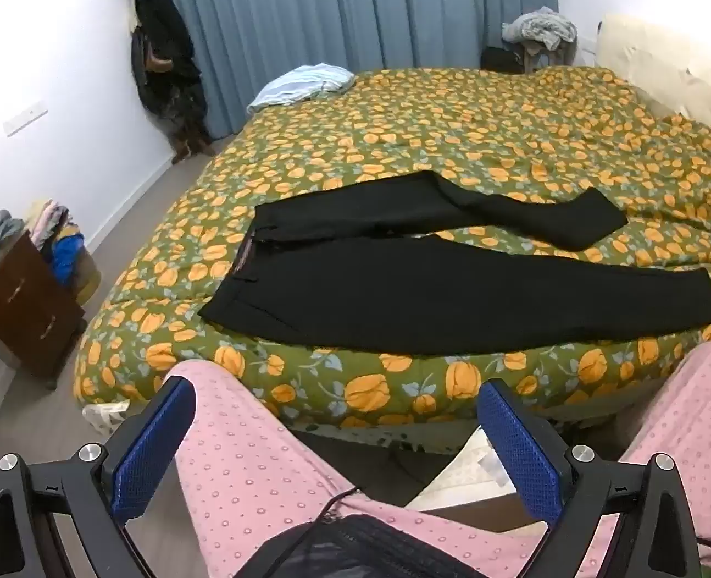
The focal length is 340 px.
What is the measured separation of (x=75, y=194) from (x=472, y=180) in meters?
2.12

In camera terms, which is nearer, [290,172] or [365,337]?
[365,337]

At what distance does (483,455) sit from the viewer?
29.9 cm

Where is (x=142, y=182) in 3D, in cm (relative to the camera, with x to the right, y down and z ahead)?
(-159.8, -80.7, 210.8)

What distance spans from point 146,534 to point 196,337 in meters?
0.69

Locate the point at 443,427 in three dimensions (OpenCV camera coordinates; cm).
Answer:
(11.7, 18.2, 41.1)

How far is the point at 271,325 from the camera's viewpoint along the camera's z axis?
452 millimetres

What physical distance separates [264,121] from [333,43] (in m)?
1.41

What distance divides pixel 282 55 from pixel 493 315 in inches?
101.96

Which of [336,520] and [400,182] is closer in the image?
[336,520]

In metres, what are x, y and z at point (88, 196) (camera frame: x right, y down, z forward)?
(-1.672, -0.584, 1.587)

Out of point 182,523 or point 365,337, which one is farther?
point 182,523

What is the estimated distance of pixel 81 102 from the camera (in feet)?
4.42

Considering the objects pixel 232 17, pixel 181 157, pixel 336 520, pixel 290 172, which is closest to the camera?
pixel 336 520

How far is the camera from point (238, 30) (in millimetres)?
1947

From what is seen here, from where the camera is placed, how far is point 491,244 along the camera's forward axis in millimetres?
544

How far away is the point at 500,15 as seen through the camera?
178.8 centimetres

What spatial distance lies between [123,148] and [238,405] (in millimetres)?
2404

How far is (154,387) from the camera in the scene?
1.381ft

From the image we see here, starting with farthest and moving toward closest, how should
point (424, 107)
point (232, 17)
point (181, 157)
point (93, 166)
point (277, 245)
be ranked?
point (181, 157), point (232, 17), point (93, 166), point (424, 107), point (277, 245)

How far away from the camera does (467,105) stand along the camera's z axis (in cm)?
111.6

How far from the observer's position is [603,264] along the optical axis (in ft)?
1.56

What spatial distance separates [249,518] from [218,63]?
295.3 cm
